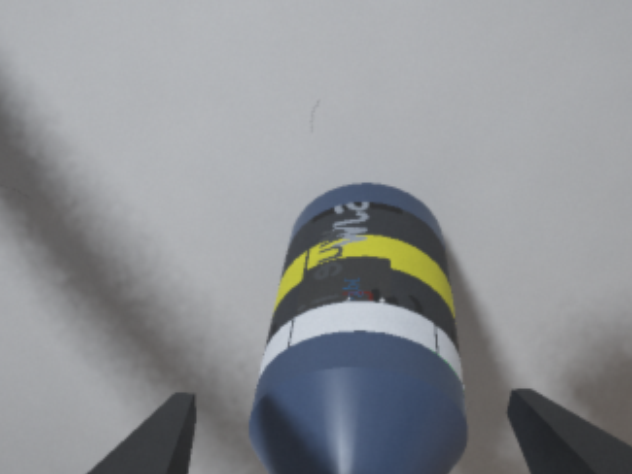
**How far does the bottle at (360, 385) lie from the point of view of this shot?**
15.7 cm

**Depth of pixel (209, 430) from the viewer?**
33.8 cm

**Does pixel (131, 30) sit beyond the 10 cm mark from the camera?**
yes

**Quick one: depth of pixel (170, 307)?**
28.8 cm

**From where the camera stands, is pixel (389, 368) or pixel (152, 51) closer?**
pixel (389, 368)

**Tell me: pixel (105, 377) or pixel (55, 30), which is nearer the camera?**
pixel (55, 30)

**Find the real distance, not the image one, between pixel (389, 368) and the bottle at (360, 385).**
0.9 cm

